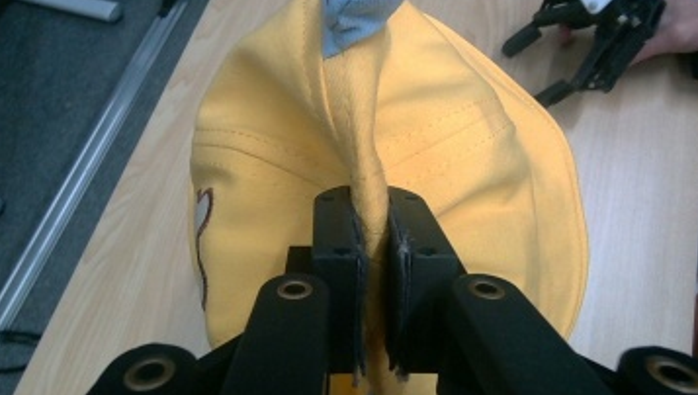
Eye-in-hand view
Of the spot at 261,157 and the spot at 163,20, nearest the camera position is the spot at 261,157.
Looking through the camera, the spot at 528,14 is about 0.522 m away.
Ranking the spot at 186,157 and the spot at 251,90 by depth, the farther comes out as the spot at 186,157.
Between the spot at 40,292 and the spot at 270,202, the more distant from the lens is the spot at 40,292.
